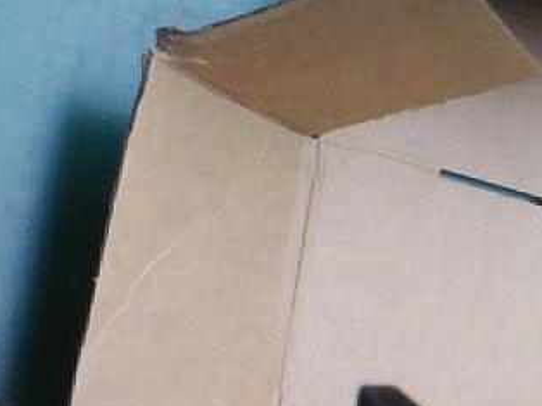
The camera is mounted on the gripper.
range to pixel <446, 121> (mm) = 380
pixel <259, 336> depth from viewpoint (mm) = 319
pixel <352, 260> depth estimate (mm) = 349
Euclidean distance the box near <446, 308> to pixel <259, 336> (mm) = 95
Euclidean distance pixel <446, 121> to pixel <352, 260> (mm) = 78
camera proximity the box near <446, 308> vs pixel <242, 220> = pixel <242, 220>
